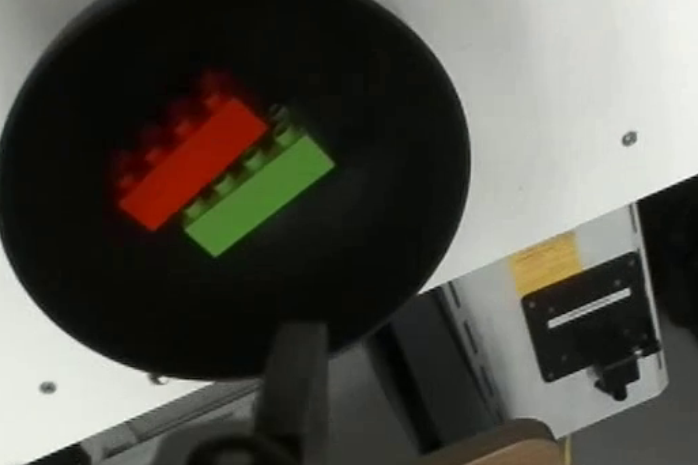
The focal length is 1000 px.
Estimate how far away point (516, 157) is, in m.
0.46
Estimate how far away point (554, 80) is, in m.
0.44
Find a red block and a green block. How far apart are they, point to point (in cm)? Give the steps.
Red block: pixel (192, 150), depth ≈ 37.5 cm
Green block: pixel (271, 188), depth ≈ 39.8 cm
Gap in the image plane ≈ 2.9 cm
Depth gap = 39.8 - 37.5 = 2.3 cm
Straight-line distance = √(gap in the image plane² + depth gap²) = √(2.9² + 2.3²) = 3.7 cm
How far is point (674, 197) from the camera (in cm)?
140.7
